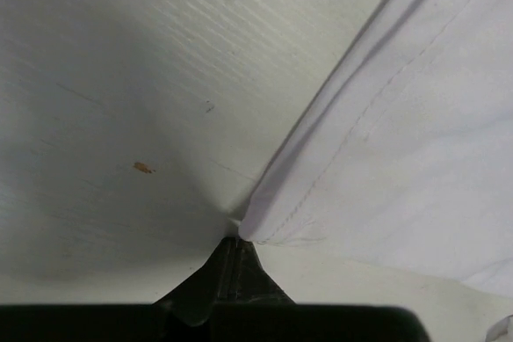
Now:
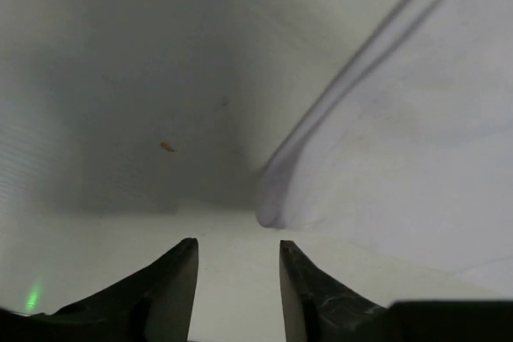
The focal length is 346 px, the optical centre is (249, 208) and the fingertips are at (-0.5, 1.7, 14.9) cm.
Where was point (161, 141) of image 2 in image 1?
[134, 162]
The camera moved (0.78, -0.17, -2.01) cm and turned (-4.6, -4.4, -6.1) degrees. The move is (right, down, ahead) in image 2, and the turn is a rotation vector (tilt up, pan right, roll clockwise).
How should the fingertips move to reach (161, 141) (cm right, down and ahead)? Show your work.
Match in image 1: (134, 162)
Lens distortion: small
With the camera's turn undone = (134, 162) rotated by (4.6, 4.4, 6.1) degrees = (168, 124)
Shift in y = 124 - 141 = -17 px
Pixels from centre = 124 - 208 = -84 px
Depth = (focal length * move down - pixels from centre * move ahead) / shift = (346 * (-0.17) - (-84) * (-2.01)) / (-17) = (-58.82 - 168.84) / (-17) = -227.66 / (-17) = 13.4 cm
Right of the camera = (x - centre x) * depth / focal length = (161 - 249) * 13.4 / 346 = -3.4 cm
Down from the camera = (y - centre y) * depth / focal length = (141 - 208) * 13.4 / 346 = -2.6 cm
Offset = (right, down, depth) - fingertips = (-3.4, -2.6, 13.4) - (-0.5, 1.7, 14.9) = (-2.9, -4.3, -1.5) cm
Would closing now pinch that exact spot? no
